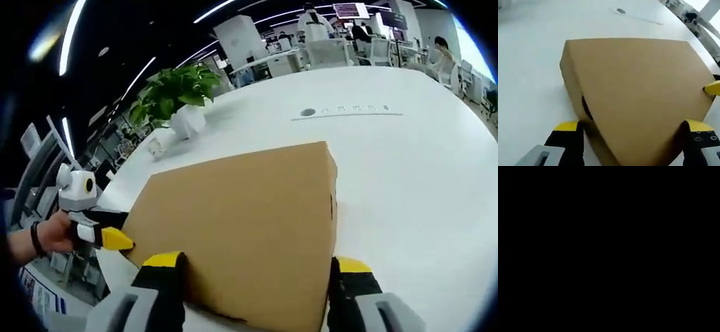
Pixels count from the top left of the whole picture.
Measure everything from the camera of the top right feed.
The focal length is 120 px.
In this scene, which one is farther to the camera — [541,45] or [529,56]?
[541,45]

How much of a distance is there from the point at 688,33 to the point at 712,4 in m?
4.986

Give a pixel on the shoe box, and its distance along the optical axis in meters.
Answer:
[637, 104], 0.108 meters

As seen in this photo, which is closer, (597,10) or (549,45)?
(549,45)

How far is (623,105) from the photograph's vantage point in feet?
0.339

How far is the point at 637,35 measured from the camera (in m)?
0.351

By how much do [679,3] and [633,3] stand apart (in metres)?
4.713

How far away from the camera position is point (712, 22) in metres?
2.960

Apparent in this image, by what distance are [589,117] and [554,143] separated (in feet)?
0.124

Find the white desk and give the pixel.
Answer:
(508, 81)

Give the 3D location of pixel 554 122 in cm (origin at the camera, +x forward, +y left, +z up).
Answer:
(15.6, 8.3, -5.8)

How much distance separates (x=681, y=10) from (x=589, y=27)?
5.131m

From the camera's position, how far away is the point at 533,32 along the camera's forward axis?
217 millimetres

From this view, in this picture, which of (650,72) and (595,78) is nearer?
(595,78)

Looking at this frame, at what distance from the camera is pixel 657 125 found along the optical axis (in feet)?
0.335

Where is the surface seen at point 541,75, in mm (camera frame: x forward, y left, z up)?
(183, 118, 10)

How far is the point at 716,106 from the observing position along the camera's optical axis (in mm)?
316

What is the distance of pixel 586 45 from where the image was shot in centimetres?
12.4

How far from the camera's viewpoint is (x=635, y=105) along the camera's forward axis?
0.107 metres
